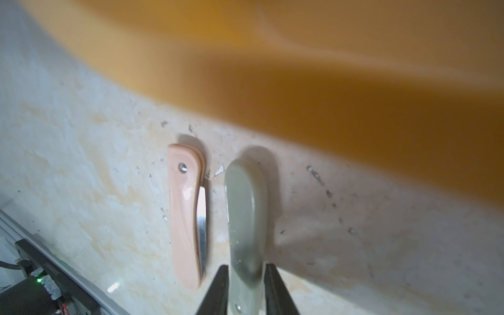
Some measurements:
What's the forward offset of the pink folding knife at <185, 218> from the fingertips along the tool axis?

1.7 centimeters

I need the distance from the fingertips to the green fruit knife at <246, 213>.

2.9 centimeters

Say whether the arm needs to shift left or right to align with the pink folding knife at <185, 218>.

Left

